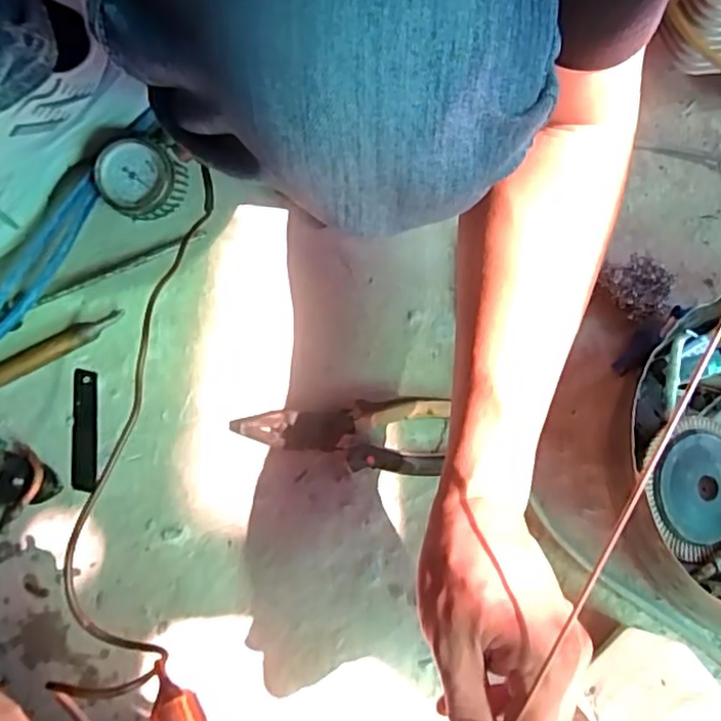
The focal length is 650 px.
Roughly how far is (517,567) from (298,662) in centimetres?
20.3

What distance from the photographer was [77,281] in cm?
58.2

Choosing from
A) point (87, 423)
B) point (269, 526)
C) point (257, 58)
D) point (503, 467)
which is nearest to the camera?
point (257, 58)

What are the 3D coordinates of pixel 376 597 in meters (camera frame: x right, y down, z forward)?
(0.017, 0.160, 0.460)

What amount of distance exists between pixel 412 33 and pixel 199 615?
16.07 inches

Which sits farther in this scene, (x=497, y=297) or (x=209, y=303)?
(x=209, y=303)

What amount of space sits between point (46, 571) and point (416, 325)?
12.02 inches

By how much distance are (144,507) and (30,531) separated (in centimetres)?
7.7

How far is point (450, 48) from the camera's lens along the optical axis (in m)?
0.19

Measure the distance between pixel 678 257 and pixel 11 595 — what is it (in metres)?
0.55

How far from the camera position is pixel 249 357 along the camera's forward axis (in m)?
0.53

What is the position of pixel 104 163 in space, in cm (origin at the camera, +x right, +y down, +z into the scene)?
(-20.0, -16.5, 57.5)

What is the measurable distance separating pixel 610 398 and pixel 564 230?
185mm

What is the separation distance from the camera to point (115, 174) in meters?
0.58

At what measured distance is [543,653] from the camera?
281mm

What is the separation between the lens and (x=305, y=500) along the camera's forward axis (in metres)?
0.49

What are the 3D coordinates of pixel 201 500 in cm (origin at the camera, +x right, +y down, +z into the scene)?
(-10.5, 9.6, 49.9)

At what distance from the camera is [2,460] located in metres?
0.53

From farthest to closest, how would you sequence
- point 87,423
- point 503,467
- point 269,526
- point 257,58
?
point 87,423, point 269,526, point 503,467, point 257,58

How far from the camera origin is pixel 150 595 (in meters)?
0.49

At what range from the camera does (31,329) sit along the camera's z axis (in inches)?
22.76

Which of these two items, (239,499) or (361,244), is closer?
(239,499)

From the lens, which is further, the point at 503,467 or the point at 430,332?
the point at 430,332
